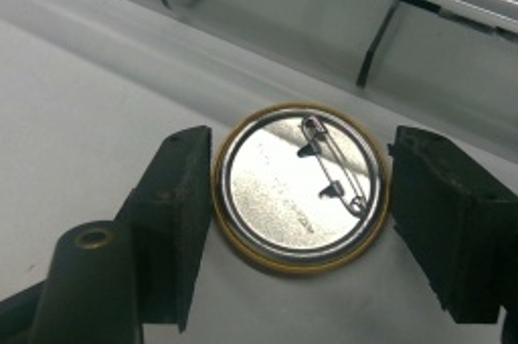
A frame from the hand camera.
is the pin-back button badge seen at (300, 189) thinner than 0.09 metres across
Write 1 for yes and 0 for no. 1
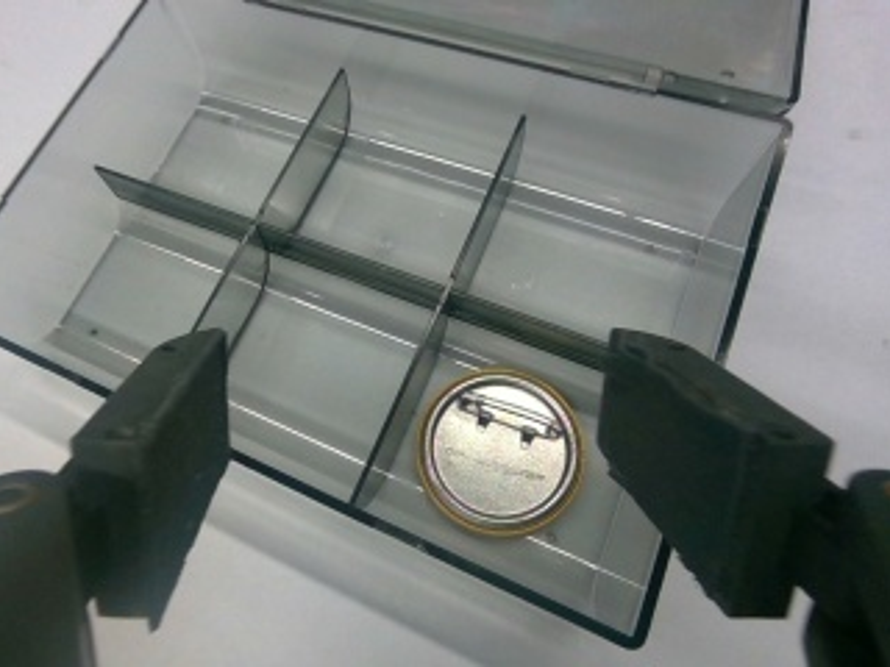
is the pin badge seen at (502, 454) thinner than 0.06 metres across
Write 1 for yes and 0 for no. 1
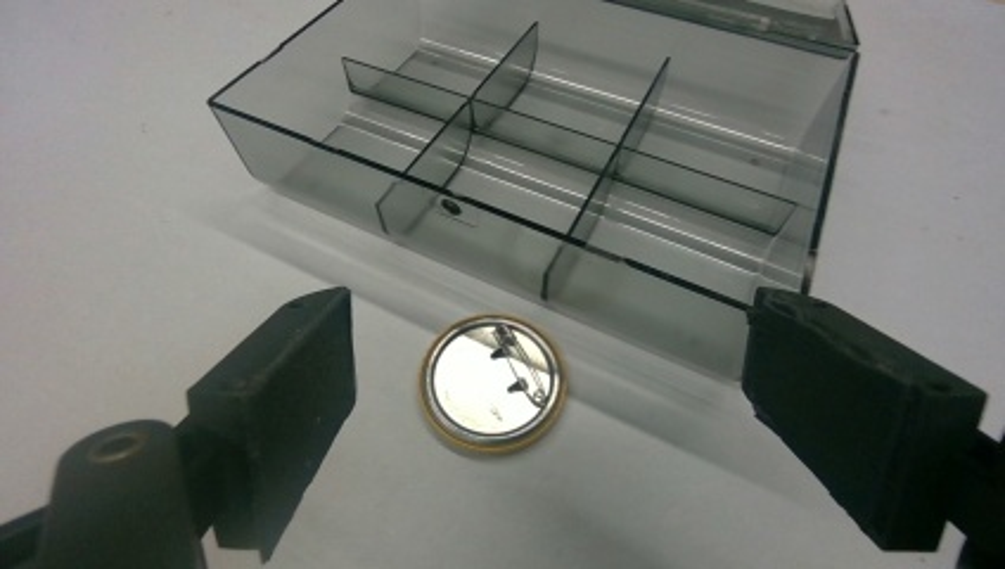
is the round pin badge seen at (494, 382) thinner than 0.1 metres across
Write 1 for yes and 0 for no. 1
